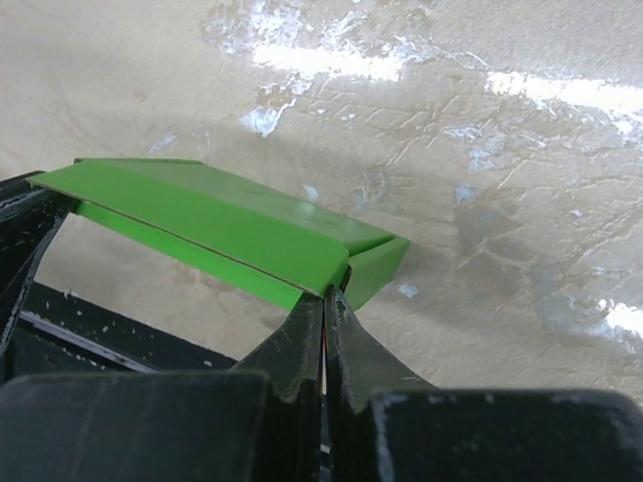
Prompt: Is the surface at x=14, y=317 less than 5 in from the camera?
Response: no

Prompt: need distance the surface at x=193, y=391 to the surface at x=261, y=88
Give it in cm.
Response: The distance is about 22.7 cm.

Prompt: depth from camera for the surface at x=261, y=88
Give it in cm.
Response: About 24.0 cm.

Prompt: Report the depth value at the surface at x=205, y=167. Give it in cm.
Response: It's about 24.6 cm away.

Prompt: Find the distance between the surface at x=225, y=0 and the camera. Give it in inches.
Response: Roughly 9.5 in.

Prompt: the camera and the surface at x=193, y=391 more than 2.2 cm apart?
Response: yes

